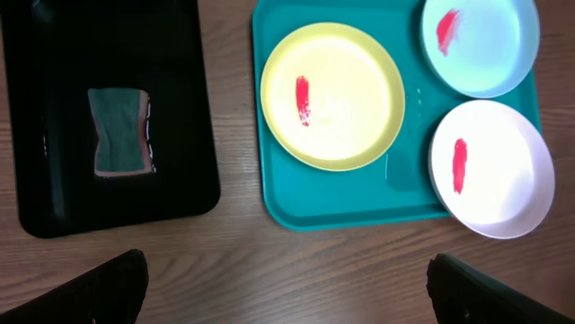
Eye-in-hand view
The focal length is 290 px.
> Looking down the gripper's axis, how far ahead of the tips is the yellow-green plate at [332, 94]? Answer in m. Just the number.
0.309
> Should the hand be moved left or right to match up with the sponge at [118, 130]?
left
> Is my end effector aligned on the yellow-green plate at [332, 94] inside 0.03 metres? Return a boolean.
False
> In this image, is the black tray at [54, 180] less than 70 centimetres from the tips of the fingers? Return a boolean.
True
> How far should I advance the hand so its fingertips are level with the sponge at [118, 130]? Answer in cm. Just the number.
21.5
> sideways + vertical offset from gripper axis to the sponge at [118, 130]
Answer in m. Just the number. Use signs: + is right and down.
[-0.178, 0.031]
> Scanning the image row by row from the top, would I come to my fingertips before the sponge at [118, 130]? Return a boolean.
False
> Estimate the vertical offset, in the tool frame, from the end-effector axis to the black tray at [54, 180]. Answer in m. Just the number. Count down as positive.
0.081
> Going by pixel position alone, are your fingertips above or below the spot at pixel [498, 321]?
Above
